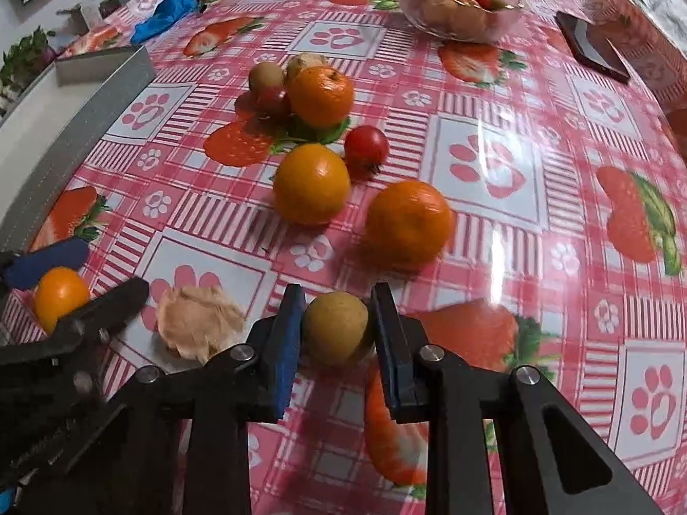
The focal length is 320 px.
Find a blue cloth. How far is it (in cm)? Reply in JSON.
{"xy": [179, 4], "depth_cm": 31.2}
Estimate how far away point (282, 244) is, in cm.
14.5
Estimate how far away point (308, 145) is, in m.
0.14
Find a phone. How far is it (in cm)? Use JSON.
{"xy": [584, 37], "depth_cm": 25.7}
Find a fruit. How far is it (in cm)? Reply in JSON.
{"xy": [335, 320], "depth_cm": 10.1}
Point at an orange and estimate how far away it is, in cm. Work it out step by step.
Location: (310, 185)
Edges: (292, 222), (329, 149)
Apparent span = √((329 − 292)² + (222 − 149)²) = 82 px
Physical span ≈ 3.5 cm
Depth = focal length × physical span ÷ apparent span = 320 × 3.5 ÷ 82 = 13.7 cm
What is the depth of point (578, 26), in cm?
27.4
